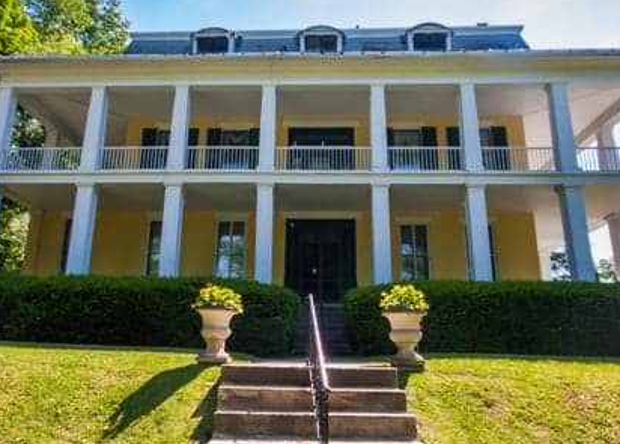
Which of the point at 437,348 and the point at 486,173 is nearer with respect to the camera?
the point at 437,348

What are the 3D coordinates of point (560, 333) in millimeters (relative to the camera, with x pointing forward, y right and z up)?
(8732, 4921, -2185)

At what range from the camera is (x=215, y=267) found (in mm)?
13577

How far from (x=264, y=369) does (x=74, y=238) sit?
7.84 m

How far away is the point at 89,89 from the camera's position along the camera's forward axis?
12299 mm

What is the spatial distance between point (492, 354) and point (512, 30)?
11.4 m

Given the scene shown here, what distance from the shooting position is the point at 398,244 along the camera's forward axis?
45.2ft

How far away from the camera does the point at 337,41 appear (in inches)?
544

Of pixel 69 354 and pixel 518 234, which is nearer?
pixel 69 354

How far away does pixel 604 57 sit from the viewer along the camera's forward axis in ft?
38.1

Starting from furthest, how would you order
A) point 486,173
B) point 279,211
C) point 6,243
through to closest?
point 6,243 > point 279,211 > point 486,173

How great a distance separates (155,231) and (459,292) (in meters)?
9.46

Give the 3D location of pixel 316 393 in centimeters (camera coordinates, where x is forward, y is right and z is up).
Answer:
(490, 7, -191)

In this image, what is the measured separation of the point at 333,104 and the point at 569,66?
6465 millimetres

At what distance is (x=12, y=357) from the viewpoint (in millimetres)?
6611

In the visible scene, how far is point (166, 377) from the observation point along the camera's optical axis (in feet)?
19.6

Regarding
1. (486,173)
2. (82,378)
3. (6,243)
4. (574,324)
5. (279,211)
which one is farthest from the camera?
(6,243)

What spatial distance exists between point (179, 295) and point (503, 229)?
10.2 m

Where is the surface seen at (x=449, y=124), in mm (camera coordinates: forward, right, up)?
(14263, 4497, 3178)

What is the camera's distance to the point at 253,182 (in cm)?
1165

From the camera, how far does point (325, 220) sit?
13.8 metres

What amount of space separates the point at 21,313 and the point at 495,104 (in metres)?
13.7

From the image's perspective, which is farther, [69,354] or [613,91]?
[613,91]
